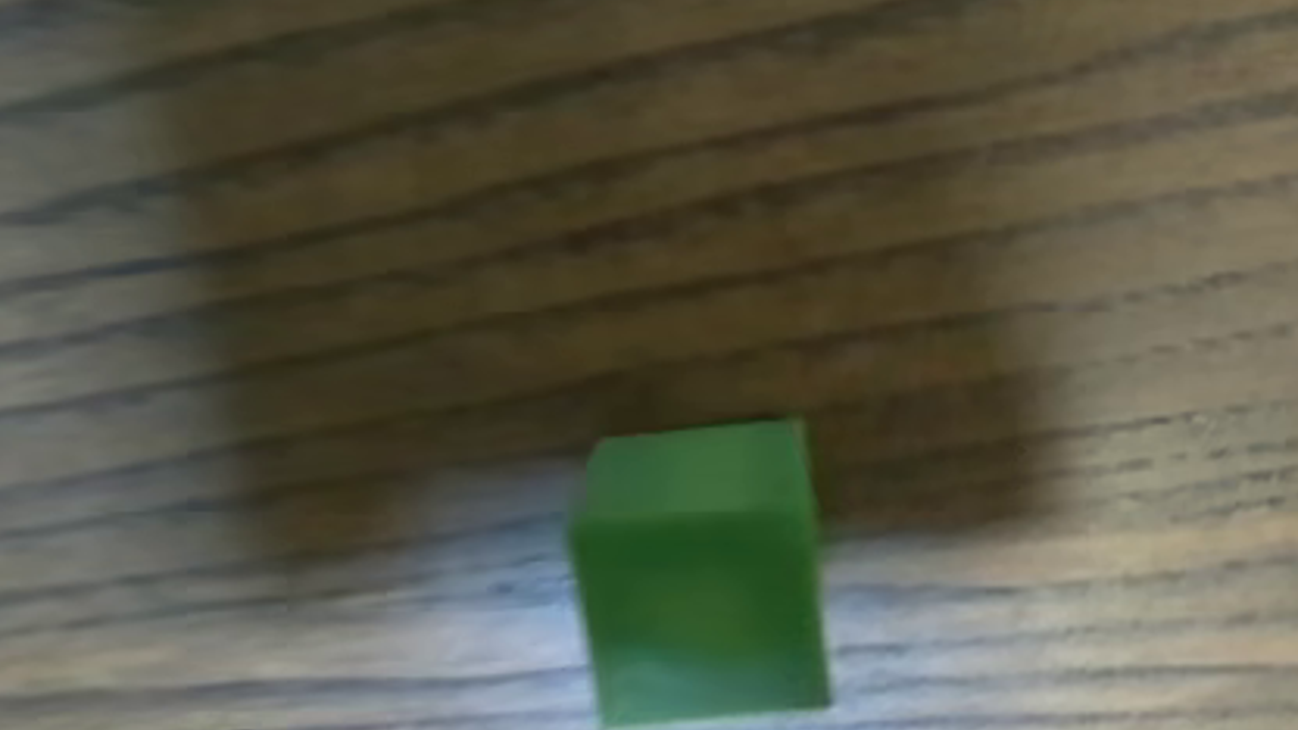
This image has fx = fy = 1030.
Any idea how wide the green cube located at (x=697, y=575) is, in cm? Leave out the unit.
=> 2.6
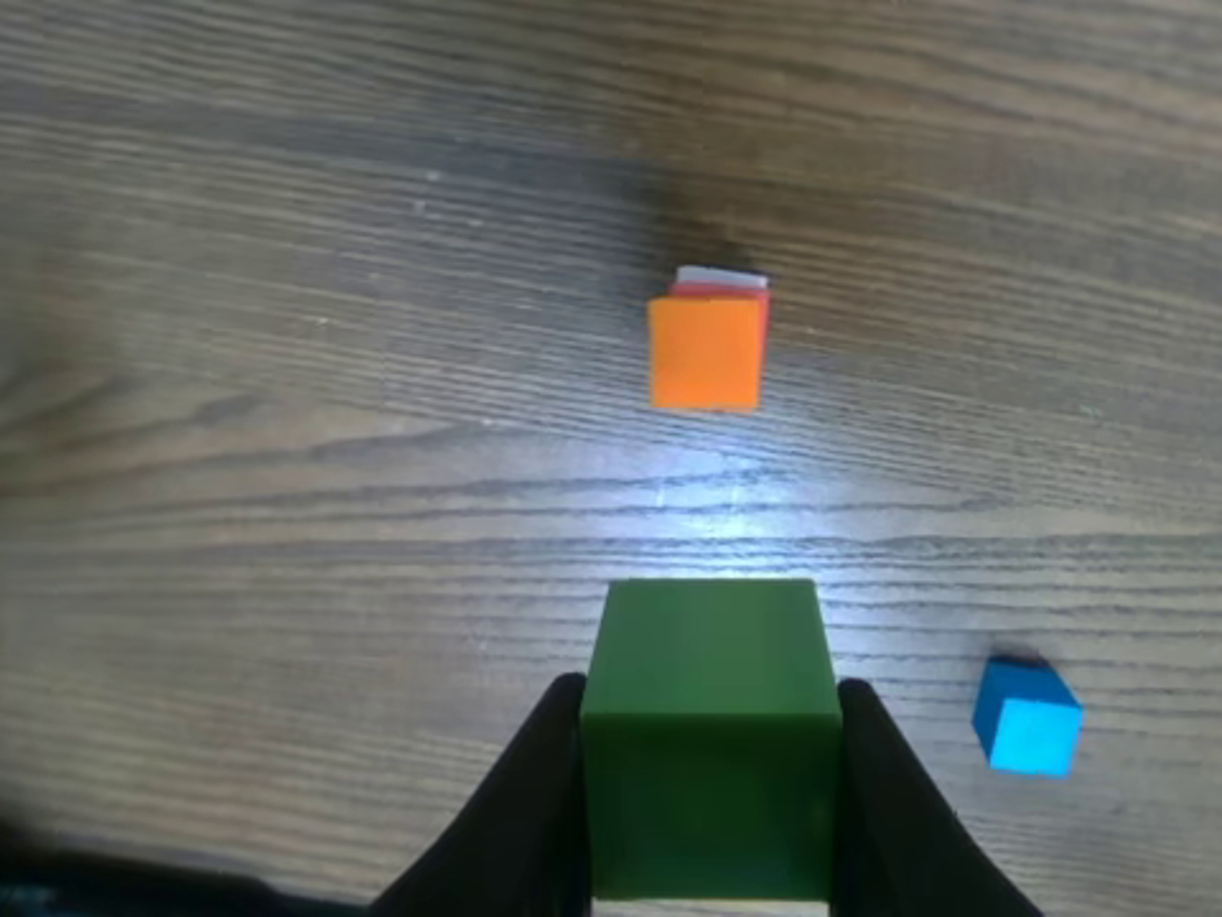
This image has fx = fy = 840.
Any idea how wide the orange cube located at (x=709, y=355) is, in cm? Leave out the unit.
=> 3.0
